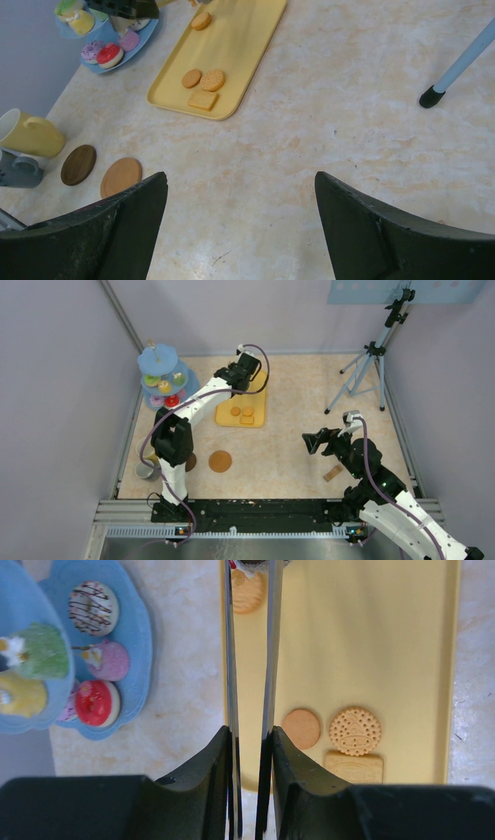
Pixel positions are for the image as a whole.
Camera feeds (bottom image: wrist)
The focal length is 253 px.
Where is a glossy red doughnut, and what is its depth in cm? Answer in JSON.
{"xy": [96, 703], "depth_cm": 33.4}
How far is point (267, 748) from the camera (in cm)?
13.1
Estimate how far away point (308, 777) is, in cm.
7.8
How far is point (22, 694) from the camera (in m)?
0.264
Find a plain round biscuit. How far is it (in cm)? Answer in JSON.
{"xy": [301, 729], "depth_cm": 27.1}
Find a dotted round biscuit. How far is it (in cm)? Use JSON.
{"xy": [355, 731], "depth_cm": 24.7}
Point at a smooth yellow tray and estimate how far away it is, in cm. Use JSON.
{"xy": [397, 647], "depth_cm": 23.6}
